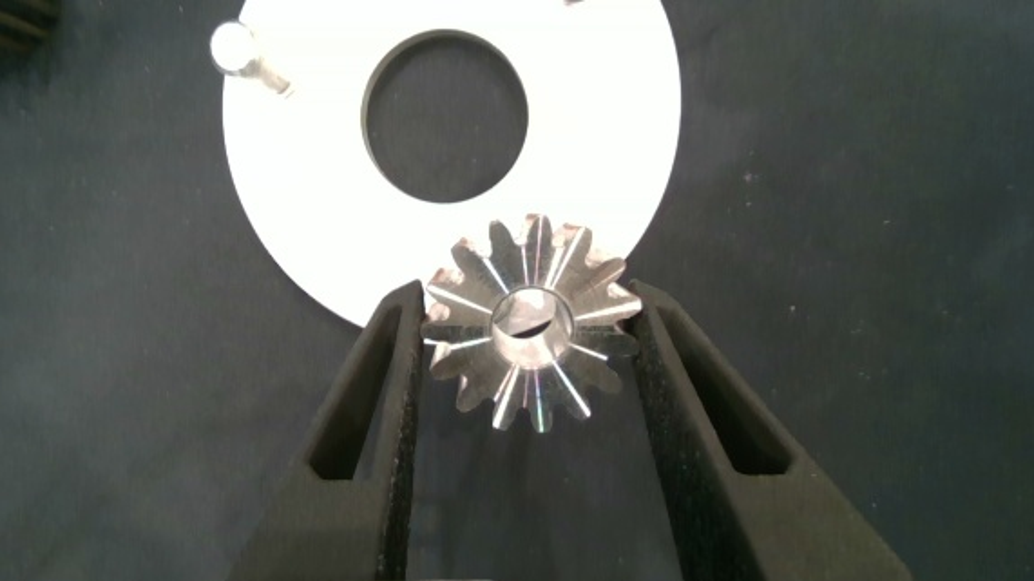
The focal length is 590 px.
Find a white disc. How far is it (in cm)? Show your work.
Location: (359, 238)
Opposite edges: (230, 162), (670, 162)
Size in pixels = 670 - 230 = 440 px
Physical size ≈ 13.8 cm
Distance from the camera = focal length × physical size / size in pixels = 590 × 13.8 / 440 = 18.5 cm
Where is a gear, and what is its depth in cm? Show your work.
Location: (531, 306)
Opposite edges: (427, 313), (624, 331)
Size in pixels = √((624 - 427)² + (331 - 313)²) = 198 px
Physical size ≈ 3.8 cm
Distance from the camera = focal length × physical size / size in pixels = 590 × 3.8 / 198 = 11.3 cm
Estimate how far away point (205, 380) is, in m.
0.21
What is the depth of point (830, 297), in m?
0.18
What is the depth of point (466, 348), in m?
0.11
